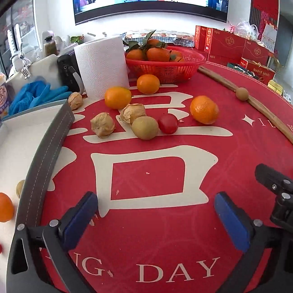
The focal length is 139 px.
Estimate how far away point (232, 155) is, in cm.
13.7
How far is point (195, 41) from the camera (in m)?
1.059
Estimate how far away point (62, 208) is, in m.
0.102
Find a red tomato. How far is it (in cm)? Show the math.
Location: (168, 123)
Opposite edges: (161, 116), (175, 131)
Size in pixels = sqrt((175 - 161)**2 + (131 - 116)**2) = 21 px
True size ~ 2.1 cm
Depth = focal length * true size / size in pixels = 139 * 2.1 / 21 = 13.9 cm
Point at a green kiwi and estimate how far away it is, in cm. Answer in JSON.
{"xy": [144, 127], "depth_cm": 13.3}
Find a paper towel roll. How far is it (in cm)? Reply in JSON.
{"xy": [102, 65], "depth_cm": 15.9}
